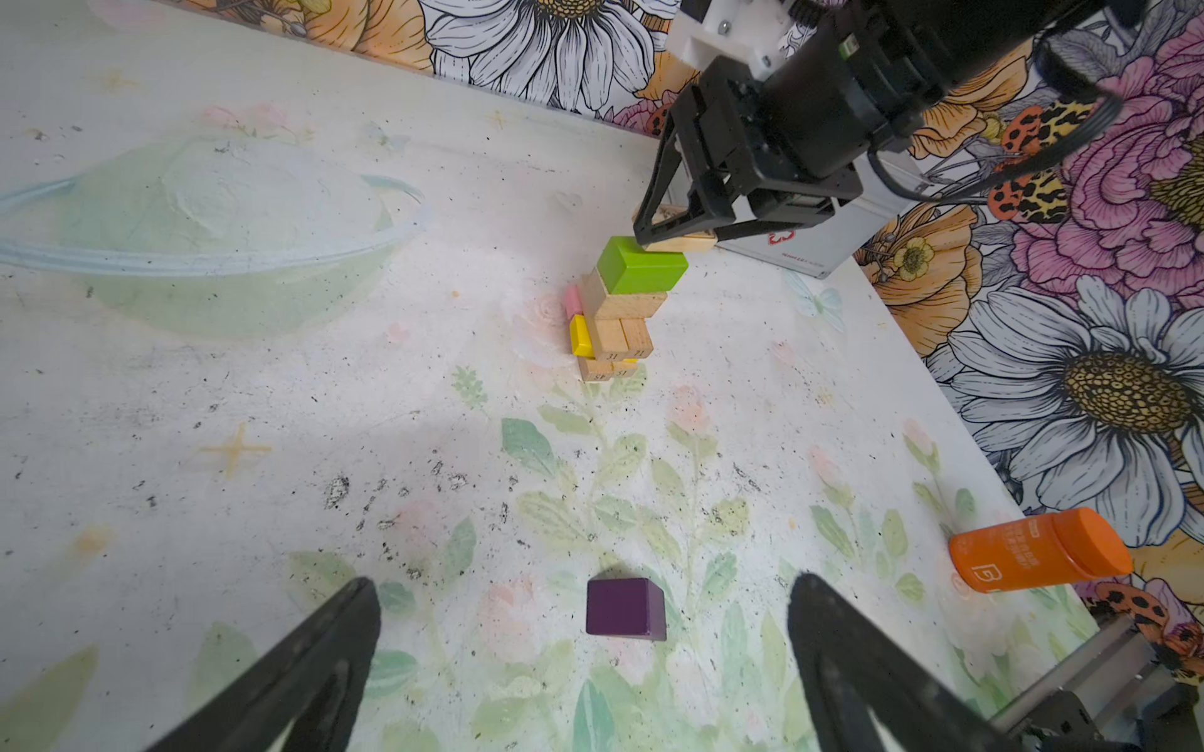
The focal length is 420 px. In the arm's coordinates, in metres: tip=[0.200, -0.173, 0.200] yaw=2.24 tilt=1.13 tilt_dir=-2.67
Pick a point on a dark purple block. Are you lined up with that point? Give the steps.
Dark purple block: pixel (626, 608)
Spot straight below the gripper: (453, 659)
Gap right in the picture ≈ 0.097 m
Gap up in the picture ≈ 0.024 m
Picture right, in the arm's axes = (cos(yaw), sin(yaw)) = (cos(2.24), sin(2.24)) = (-0.620, 0.784)
Picture up, in the arm's axes = (-sin(yaw), cos(yaw)) = (-0.784, -0.620)
Move = gap right × picture right + gap up × picture up = 0.097 × (-0.620, 0.784) + 0.024 × (-0.784, -0.620) = (-0.079, 0.061) m
Target = tip + move = (0.200, -0.173) + (-0.079, 0.061) = (0.121, -0.112) m
Length of the move = √((-0.079)² + 0.061²) = 0.100 m
Lined up (within 0.02 m)? 0.100 ≥ 0.02, so no
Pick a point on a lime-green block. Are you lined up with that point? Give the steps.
Lime-green block: pixel (641, 265)
Spot straight below the gripper: (453, 659)
Gap right in the picture ≈ 0.078 m
Gap up in the picture ≈ 0.218 m
Picture right, in the arm's axes = (cos(yaw), sin(yaw)) = (cos(2.24), sin(2.24)) = (-0.620, 0.784)
Picture up, in the arm's axes = (-sin(yaw), cos(yaw)) = (-0.784, -0.620)
Move = gap right × picture right + gap up × picture up = 0.078 × (-0.620, 0.784) + 0.218 × (-0.784, -0.620) = (-0.219, -0.074) m
Target = tip + move = (0.200, -0.173) + (-0.219, -0.074) = (-0.019, -0.247) m
Length of the move = √((-0.219)² + (-0.074)²) = 0.231 m
Lined up (within 0.02 m)? 0.231 ≥ 0.02, so no
